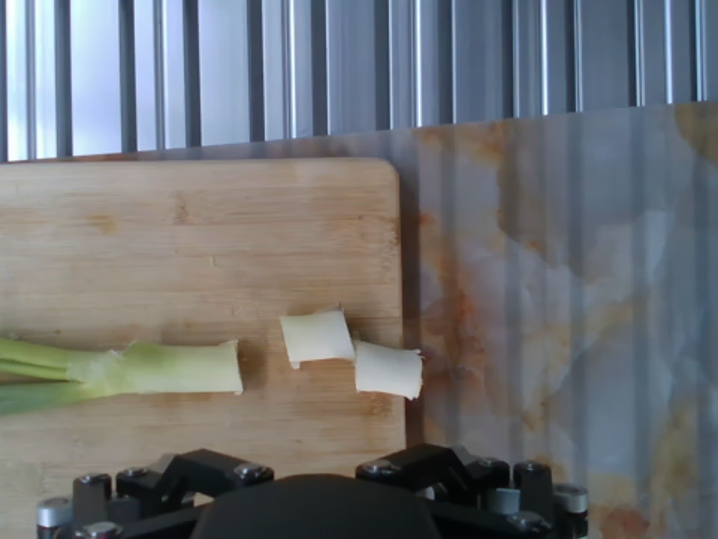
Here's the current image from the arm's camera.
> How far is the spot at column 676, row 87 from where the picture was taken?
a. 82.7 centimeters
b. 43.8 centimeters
b
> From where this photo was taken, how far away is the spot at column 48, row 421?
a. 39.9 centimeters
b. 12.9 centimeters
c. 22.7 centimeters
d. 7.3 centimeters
a
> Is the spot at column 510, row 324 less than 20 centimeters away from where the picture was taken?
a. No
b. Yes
a
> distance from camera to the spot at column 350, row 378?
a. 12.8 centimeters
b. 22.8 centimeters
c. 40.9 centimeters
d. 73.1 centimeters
c
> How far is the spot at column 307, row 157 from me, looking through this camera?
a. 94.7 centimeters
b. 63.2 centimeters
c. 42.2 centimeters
c
